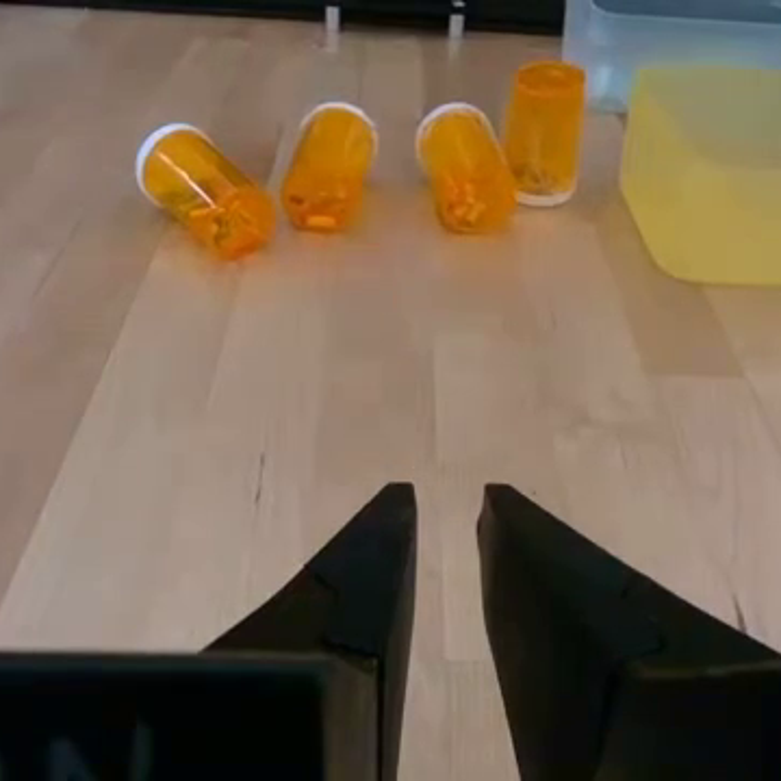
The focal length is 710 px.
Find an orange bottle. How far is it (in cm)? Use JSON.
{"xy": [194, 183], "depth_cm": 34.8}
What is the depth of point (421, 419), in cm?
28.8
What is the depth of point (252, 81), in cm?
52.5
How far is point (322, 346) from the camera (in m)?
0.317
